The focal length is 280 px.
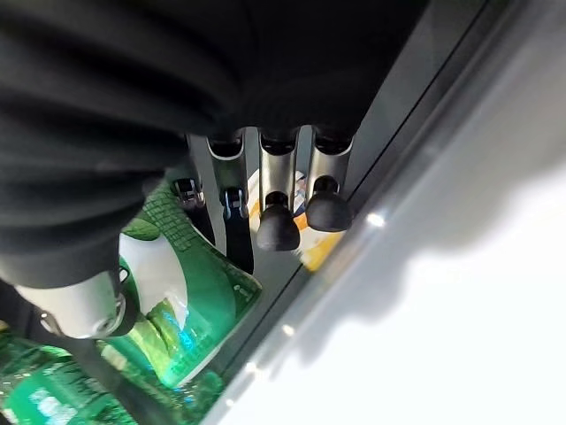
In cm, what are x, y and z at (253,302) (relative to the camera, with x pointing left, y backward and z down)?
(0.6, -10.7, 3.0)

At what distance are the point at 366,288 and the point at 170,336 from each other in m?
0.13

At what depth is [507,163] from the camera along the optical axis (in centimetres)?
13.6

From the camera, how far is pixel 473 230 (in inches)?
5.19

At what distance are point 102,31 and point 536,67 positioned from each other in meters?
0.21

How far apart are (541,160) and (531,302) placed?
0.215 feet

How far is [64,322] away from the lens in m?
0.07

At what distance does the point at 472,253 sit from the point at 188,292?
124mm

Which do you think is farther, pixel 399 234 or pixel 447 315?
pixel 399 234

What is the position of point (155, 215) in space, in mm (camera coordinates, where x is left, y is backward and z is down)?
(44, -106, -4)

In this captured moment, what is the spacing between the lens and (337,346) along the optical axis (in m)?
0.18

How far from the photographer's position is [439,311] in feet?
0.41

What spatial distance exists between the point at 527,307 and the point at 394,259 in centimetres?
7.5

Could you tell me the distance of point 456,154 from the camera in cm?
17.3

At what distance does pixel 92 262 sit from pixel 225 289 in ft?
0.16

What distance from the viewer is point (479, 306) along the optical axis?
112 millimetres

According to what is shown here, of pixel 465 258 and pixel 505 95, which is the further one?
pixel 505 95

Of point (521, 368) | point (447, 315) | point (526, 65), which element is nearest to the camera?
point (521, 368)

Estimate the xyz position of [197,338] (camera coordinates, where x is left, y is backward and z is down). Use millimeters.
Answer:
(25, -96, 39)

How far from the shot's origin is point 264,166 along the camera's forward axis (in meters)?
0.12

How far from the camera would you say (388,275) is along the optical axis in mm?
168

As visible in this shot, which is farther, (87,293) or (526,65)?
(526,65)

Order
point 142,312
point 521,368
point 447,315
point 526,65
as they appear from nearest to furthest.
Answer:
point 521,368 < point 142,312 < point 447,315 < point 526,65
